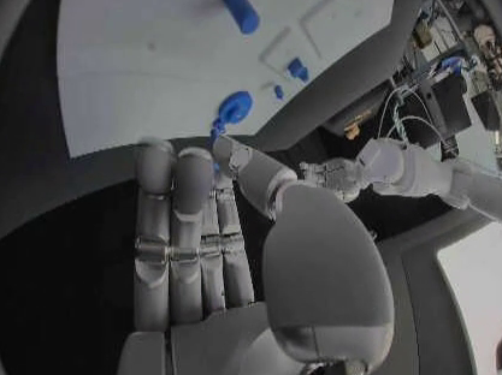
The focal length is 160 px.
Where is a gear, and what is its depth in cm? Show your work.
Location: (235, 106)
Edge pixels: (211, 124), (252, 97)
Size in pixels = √((252 − 211)² + (124 − 97)²) = 49 px
Physical size ≈ 8.1 cm
Depth = focal length × physical size ÷ size in pixels = 160 × 8.1 ÷ 49 = 26.4 cm
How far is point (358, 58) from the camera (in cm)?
26.3
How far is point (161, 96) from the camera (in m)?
0.16
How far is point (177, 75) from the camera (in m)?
0.14
